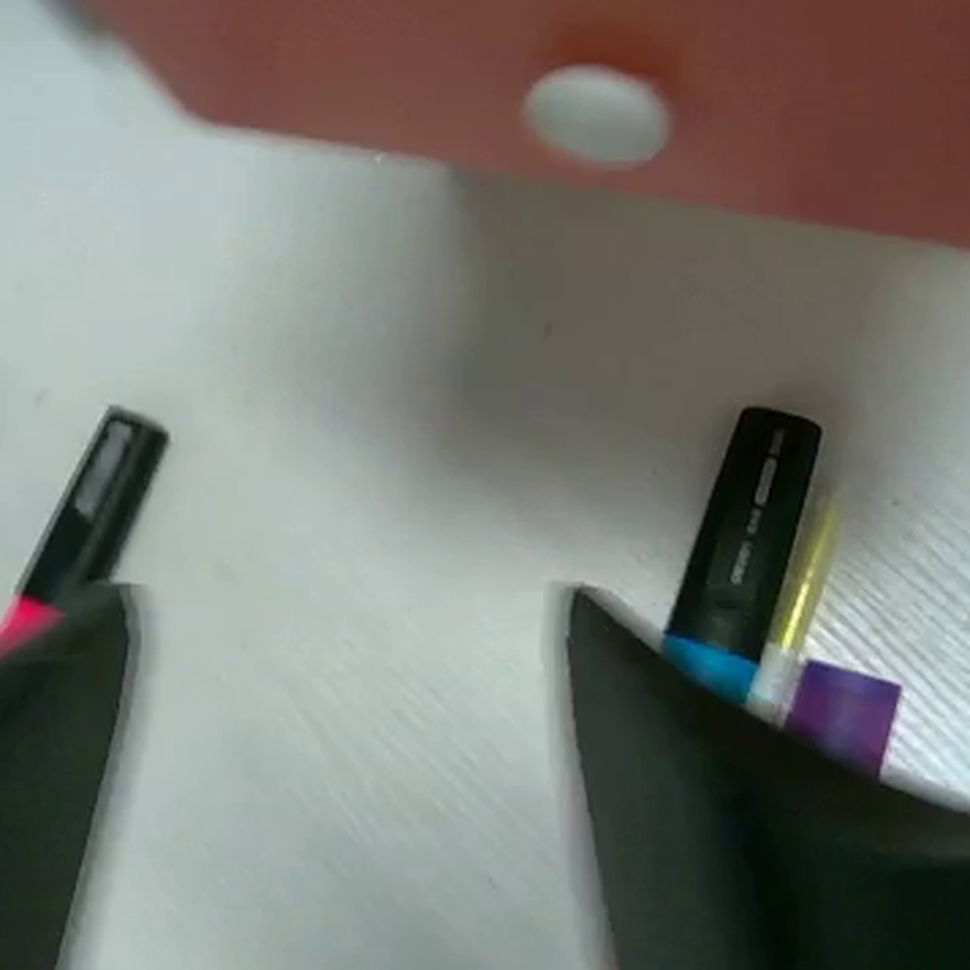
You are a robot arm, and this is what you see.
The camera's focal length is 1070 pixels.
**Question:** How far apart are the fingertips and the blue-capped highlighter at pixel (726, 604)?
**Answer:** 18.3 cm in a straight line.

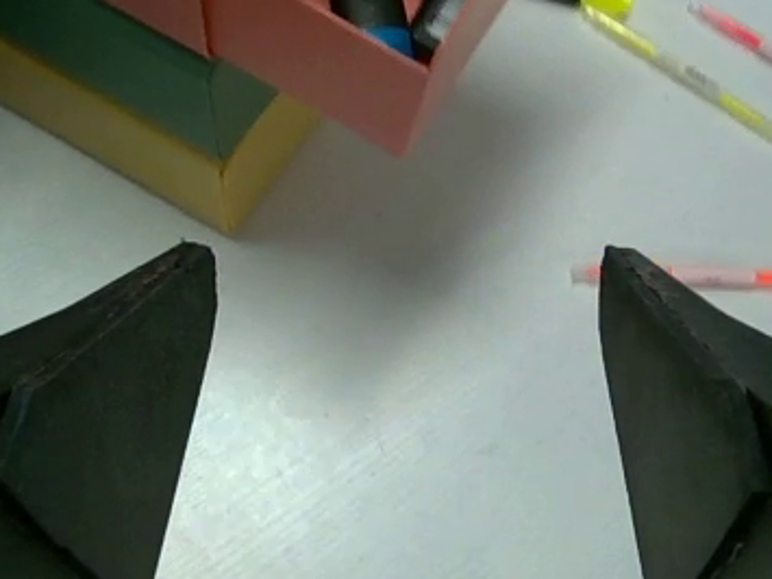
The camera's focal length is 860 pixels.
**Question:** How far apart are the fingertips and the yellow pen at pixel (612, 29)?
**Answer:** 43.0 cm in a straight line.

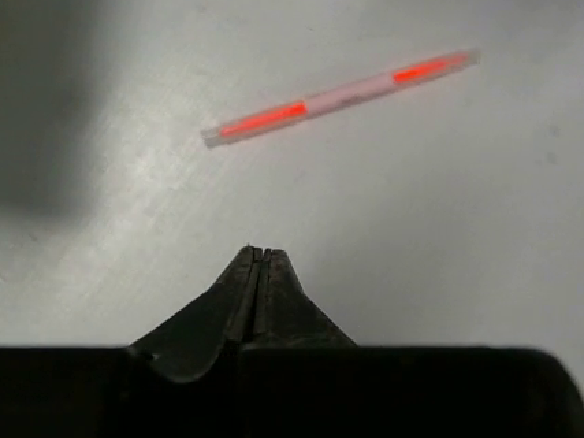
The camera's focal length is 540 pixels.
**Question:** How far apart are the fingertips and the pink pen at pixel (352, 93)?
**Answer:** 15.5 cm in a straight line.

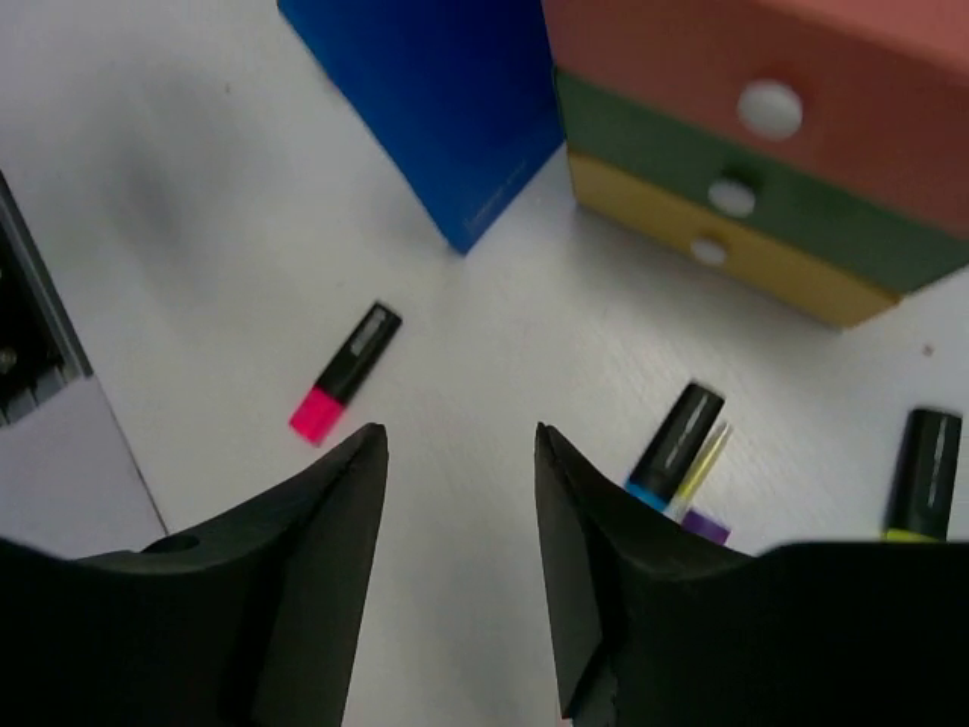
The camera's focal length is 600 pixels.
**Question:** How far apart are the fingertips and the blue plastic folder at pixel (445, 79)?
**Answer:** 19.8 cm in a straight line.

